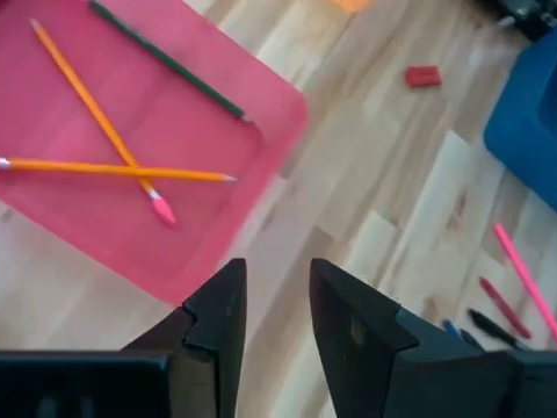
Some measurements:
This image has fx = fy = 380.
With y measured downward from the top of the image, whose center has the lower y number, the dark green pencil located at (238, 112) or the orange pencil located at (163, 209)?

the dark green pencil

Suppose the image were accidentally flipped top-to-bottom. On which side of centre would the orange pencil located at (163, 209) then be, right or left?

left

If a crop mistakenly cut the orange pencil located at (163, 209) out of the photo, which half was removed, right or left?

left

